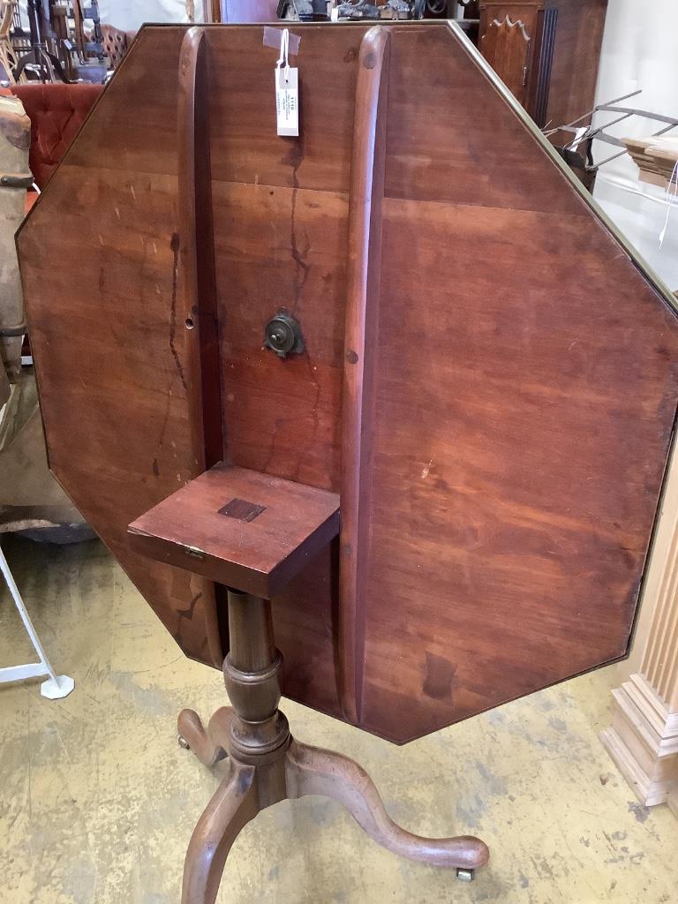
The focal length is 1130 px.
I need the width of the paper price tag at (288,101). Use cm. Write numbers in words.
three centimetres
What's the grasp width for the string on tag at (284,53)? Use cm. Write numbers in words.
one centimetre
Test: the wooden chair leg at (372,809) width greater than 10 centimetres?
no
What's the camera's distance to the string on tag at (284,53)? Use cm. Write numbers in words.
one hundred thirty-nine centimetres
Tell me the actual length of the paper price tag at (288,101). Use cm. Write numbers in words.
eight centimetres
